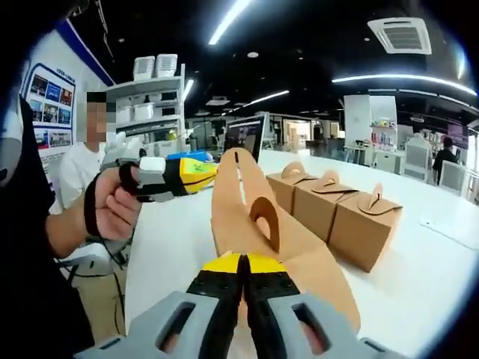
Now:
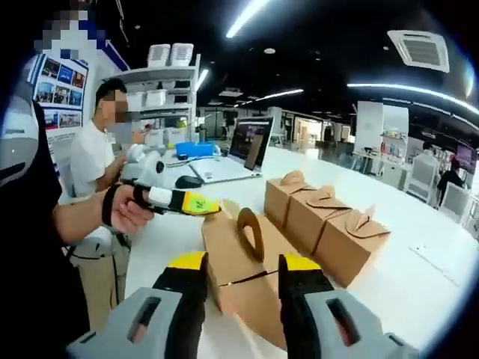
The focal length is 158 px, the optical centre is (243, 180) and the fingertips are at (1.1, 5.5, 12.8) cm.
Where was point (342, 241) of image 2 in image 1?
[357, 220]
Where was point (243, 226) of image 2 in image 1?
[256, 219]
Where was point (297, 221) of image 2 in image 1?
[304, 210]
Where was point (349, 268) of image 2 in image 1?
[369, 248]
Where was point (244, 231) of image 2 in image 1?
[257, 223]
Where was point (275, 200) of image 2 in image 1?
[279, 193]
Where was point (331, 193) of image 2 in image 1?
[335, 178]
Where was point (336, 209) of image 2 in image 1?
[344, 193]
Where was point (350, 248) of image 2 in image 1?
[367, 226]
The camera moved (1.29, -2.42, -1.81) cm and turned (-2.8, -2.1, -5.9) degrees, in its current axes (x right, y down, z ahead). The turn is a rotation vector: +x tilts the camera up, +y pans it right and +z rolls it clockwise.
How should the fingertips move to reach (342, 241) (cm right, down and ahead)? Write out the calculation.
Match in image 1: (357, 220)
Lens distortion: too large to triangulate
Depth by eye ≈ 18.7 cm
Right of the camera ≈ 14.6 cm
Down from the camera ≈ 9.0 cm
Offset = (right, down, depth) - fingertips = (14.6, 9.0, 18.7) - (1.1, 5.5, 12.8) = (13.5, 3.5, 5.9) cm
Would the fingertips close on that exact spot? no
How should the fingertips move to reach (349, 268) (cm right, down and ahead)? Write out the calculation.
Match in image 1: (369, 248)
Lens distortion: too large to triangulate
Depth by eye ≈ 16.6 cm
Right of the camera ≈ 15.8 cm
Down from the camera ≈ 13.1 cm
Offset = (right, down, depth) - fingertips = (15.8, 13.1, 16.6) - (1.1, 5.5, 12.8) = (14.7, 7.6, 3.8) cm
Would the fingertips close on that exact spot? no
